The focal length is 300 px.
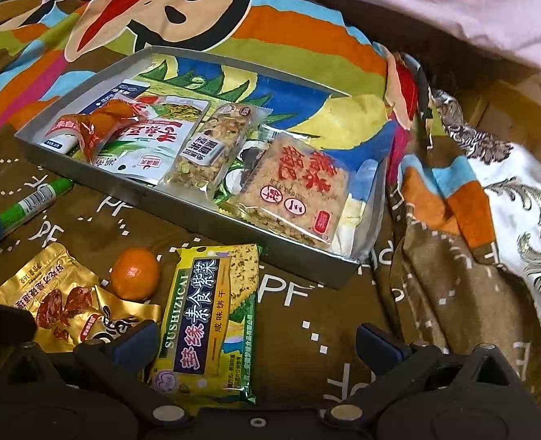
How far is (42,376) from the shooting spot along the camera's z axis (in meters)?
0.05

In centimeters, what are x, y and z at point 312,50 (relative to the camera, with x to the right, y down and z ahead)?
(6.3, -25.6, 40.1)

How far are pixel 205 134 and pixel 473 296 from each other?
230 millimetres

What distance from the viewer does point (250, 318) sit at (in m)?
0.15

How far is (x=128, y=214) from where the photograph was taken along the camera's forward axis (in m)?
0.21

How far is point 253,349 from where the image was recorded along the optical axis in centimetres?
14.0

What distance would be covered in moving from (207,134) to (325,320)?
17.4 centimetres

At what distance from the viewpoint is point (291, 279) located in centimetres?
19.1

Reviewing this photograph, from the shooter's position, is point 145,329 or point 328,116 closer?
point 145,329

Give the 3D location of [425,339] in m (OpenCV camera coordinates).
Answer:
(0.087, 0.064, 0.143)

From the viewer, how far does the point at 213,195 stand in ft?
0.72

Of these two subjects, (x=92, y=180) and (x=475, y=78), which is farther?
(x=475, y=78)

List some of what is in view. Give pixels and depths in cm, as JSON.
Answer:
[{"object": "metal tray", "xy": [189, 216], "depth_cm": 20.0}, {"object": "small orange", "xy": [135, 273], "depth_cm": 15.9}, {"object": "yellow seaweed cracker pack", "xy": [210, 318], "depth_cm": 14.4}, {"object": "green stick snack", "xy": [31, 204], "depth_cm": 19.2}]

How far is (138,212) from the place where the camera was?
21.7 centimetres

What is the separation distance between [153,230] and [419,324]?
0.19 meters

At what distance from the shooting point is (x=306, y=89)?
0.36 meters

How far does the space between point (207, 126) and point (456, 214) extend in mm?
234

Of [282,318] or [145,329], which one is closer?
[145,329]
